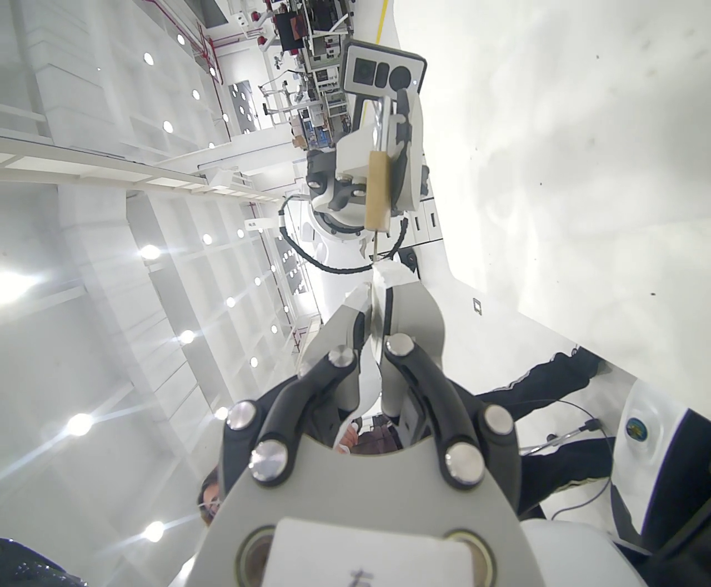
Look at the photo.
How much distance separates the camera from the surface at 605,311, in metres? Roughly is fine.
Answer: 0.26
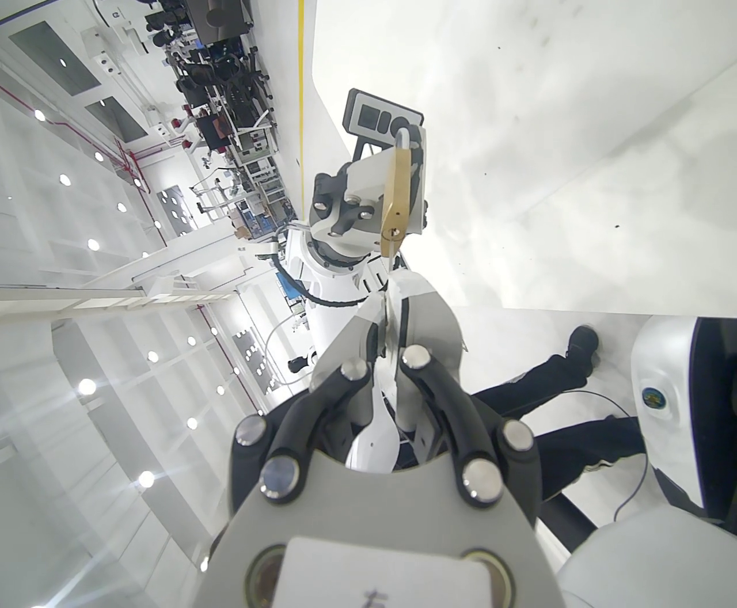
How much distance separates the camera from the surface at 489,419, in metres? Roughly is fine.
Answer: 0.08
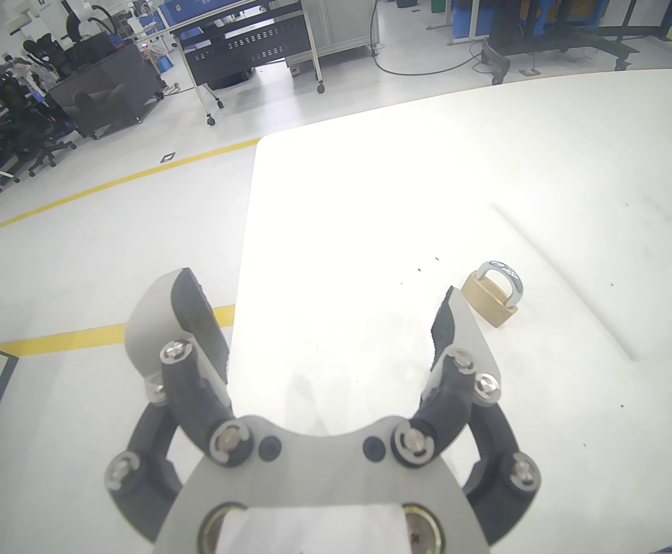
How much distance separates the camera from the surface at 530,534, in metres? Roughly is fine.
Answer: 0.14
